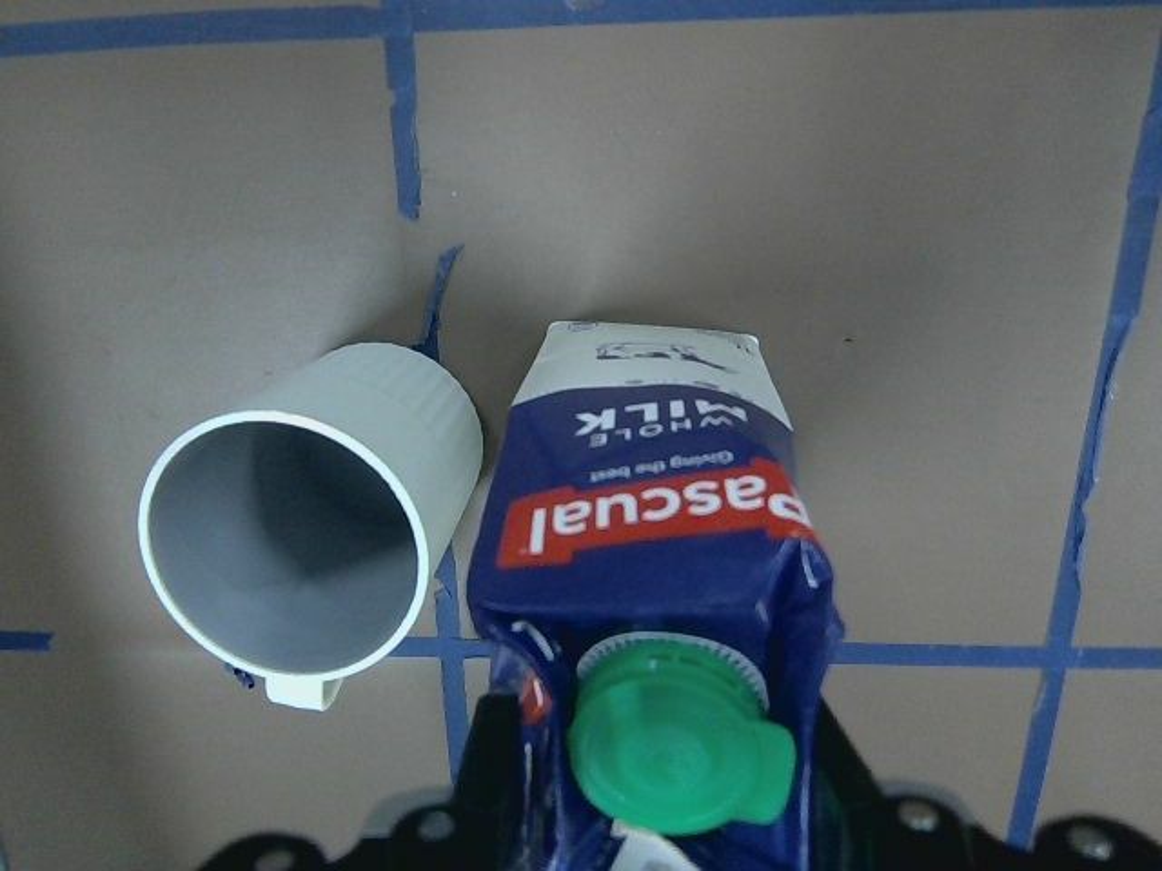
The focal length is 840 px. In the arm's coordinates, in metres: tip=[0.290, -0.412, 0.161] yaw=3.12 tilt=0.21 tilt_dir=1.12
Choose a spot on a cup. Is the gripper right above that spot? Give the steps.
Cup: pixel (300, 516)
Where the gripper would land: (648, 744)
Error right in the picture ≈ -0.128 m
Error up in the picture ≈ -0.011 m (measured parallel to the ground, though from here the point appears above the landing spot)
Picture right, in the arm's axes = (cos(yaw), sin(yaw)) = (cos(3.12), sin(3.12)) = (-1.000, 0.022)
Picture up, in the arm's axes = (-sin(yaw), cos(yaw)) = (-0.022, -1.000)
Move = error right × picture right + error up × picture up = -0.128 × (-1.000, 0.022) + (-0.011) × (-0.022, -1.000) = (0.128, 0.008) m
New position = tip + move = (0.290, -0.412) + (0.128, 0.008) = (0.418, -0.404) m
Length of the move = √(0.128² + 0.008²) = 0.128 m
Lined up (within 0.02 m)? 0.128 ≥ 0.02, so no
